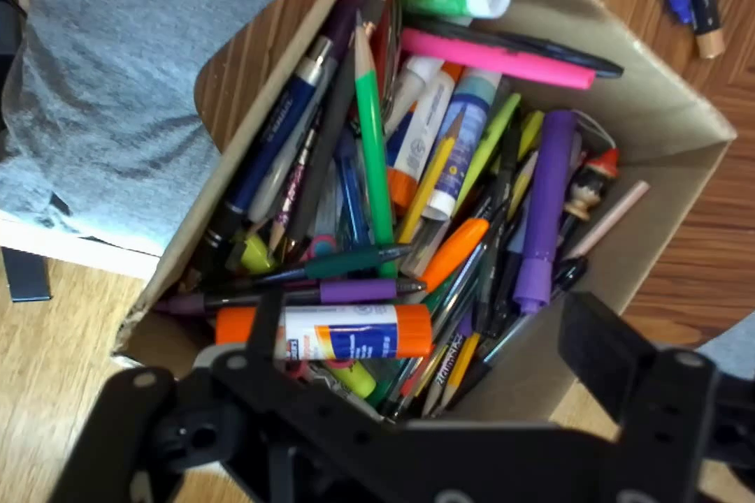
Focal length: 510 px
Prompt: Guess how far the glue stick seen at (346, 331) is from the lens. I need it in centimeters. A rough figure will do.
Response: 25

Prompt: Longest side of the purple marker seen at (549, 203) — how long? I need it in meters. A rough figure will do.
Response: 0.12

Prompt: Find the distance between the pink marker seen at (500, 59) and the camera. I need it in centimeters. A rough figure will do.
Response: 23

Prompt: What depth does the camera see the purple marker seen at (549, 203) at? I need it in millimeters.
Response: 284

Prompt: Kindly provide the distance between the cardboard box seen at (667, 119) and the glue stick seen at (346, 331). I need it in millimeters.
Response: 195

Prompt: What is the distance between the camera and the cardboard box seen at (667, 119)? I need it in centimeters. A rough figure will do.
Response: 26

